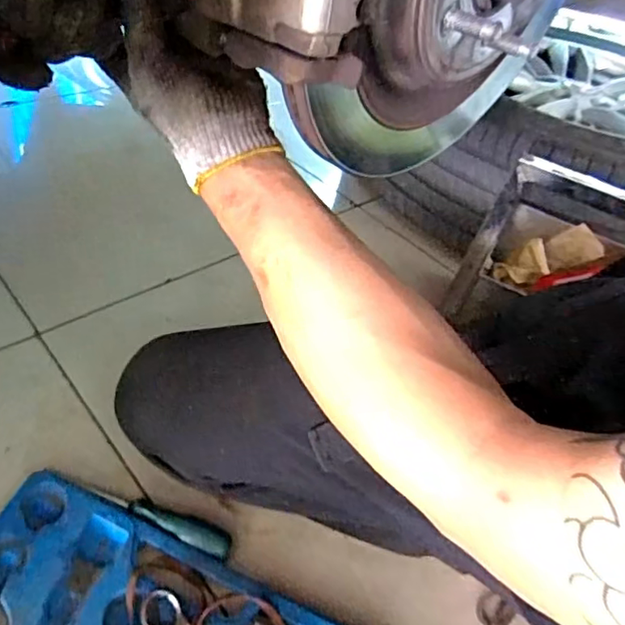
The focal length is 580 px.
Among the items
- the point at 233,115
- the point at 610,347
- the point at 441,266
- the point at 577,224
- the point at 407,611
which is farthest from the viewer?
the point at 441,266

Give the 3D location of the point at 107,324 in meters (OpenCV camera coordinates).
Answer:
(-0.254, 0.015, 0.678)

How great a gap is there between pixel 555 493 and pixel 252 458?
293 mm

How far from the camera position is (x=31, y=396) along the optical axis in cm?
57.9

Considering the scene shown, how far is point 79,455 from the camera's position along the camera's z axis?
1.841ft

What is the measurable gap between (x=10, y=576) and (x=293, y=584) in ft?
0.799

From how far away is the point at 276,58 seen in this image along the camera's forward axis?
0.984ft

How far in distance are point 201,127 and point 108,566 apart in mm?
375

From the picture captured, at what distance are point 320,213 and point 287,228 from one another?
2.3cm

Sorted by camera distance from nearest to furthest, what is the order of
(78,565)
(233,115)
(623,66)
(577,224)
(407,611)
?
(233,115) < (78,565) < (407,611) < (577,224) < (623,66)

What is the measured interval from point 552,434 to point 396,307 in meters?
0.088

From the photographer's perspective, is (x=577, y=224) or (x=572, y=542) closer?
(x=572, y=542)

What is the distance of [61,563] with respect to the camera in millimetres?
468

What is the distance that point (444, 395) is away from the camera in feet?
0.939

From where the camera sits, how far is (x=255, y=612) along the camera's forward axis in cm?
49.3

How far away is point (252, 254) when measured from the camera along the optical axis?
33.8cm

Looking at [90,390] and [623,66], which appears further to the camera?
[623,66]

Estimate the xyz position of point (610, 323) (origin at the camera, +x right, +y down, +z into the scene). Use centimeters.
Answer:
(19.4, 0.4, 44.1)

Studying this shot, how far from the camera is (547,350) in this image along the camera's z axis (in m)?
0.446

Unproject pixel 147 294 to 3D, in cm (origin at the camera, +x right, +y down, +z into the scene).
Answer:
(-21.9, -2.4, 73.5)

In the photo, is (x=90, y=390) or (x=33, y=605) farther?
(x=90, y=390)

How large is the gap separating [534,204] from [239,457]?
56.2 centimetres

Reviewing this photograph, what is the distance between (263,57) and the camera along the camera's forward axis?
305 mm
